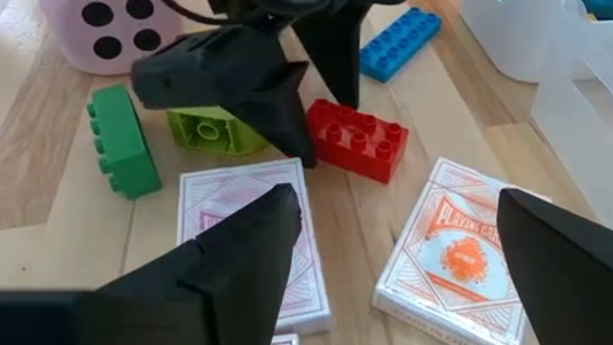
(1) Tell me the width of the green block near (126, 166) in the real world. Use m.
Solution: 0.026 m.
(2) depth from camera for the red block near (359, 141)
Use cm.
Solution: 25.3 cm.
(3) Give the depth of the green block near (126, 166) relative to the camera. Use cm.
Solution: 22.7 cm.
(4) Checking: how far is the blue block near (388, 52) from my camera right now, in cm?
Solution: 33.5 cm.
